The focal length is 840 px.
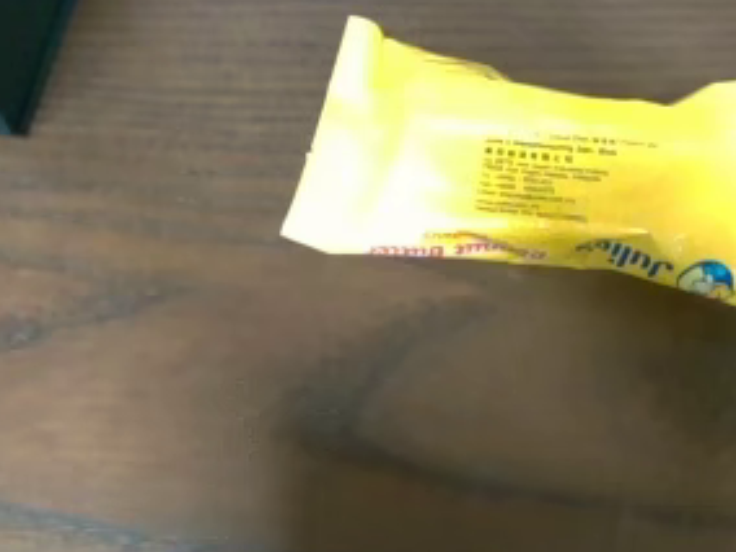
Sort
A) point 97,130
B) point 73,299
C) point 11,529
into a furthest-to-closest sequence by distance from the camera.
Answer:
1. point 97,130
2. point 73,299
3. point 11,529

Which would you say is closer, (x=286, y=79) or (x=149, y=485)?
(x=149, y=485)

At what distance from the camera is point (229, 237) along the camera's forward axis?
222 millimetres

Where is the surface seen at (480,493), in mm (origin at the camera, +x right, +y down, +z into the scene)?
(27, 52, 196)

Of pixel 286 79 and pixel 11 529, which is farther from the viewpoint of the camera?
pixel 286 79

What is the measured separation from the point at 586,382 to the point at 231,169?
108 mm

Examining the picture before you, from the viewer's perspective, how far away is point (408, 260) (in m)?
0.22

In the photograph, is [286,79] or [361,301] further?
[286,79]

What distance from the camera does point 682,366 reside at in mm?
210

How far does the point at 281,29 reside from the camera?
0.25 m

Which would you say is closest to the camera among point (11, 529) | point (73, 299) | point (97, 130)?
point (11, 529)

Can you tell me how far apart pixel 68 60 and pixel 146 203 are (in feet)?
0.17

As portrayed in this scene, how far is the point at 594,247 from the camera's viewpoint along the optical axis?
0.20 metres

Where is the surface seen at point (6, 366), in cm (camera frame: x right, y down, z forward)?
(-9.1, 2.3, 20.6)

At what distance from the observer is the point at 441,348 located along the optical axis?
21.1 centimetres

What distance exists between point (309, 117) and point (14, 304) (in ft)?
0.31

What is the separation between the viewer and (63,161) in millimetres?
230

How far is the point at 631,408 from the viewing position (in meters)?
0.20

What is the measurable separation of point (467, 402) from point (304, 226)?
6.0cm

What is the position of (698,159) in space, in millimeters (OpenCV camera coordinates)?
(77, -27, 202)

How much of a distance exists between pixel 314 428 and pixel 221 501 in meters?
0.03

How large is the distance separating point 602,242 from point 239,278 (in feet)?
0.29

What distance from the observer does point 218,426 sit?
7.93 inches
